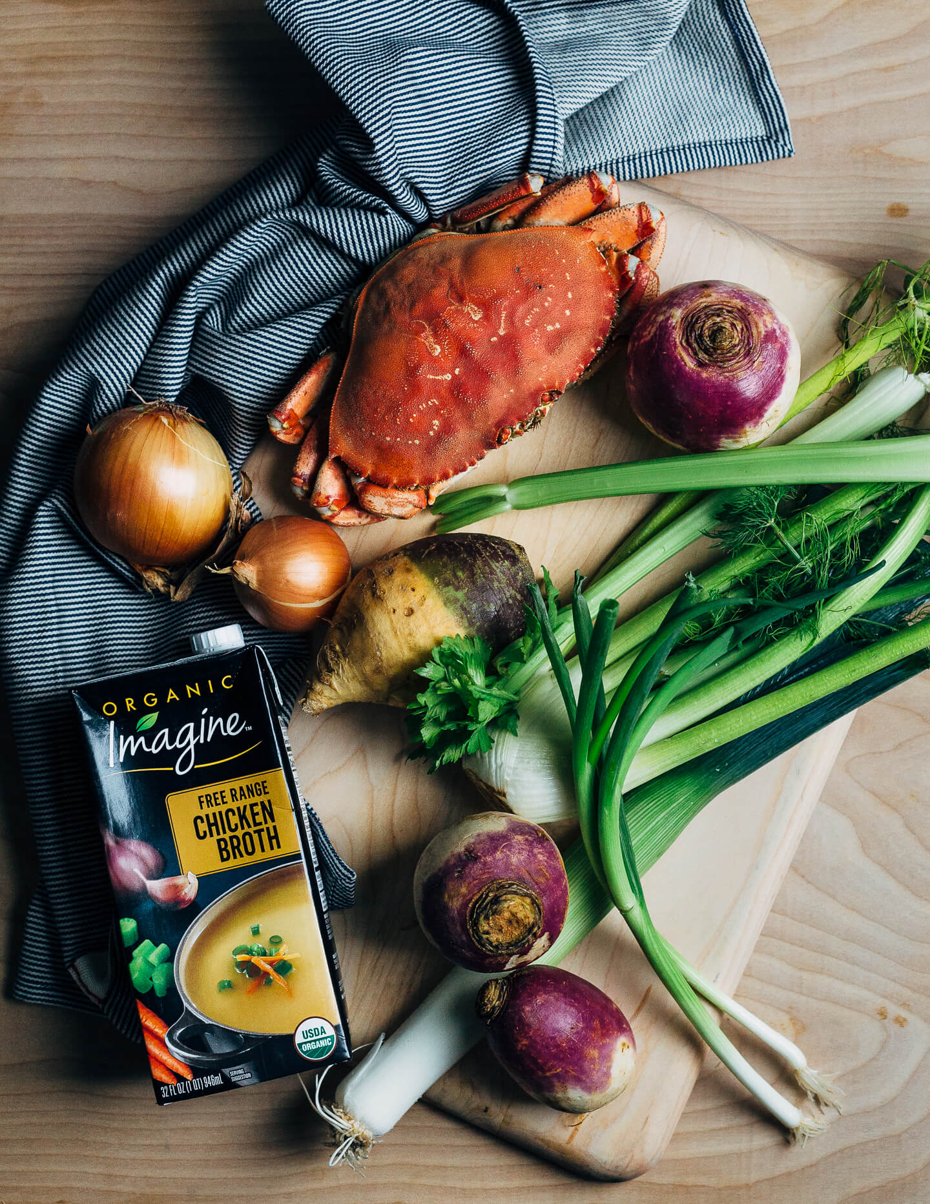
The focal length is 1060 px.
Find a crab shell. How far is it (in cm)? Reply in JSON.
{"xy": [467, 347], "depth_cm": 52.7}
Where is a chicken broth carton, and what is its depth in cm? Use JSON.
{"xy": [213, 872], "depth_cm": 47.0}
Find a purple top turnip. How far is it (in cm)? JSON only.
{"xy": [711, 366], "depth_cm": 49.6}
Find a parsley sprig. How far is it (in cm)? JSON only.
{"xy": [469, 691], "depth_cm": 48.2}
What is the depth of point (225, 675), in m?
0.476
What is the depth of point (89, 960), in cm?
53.2
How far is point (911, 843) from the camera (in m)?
0.556
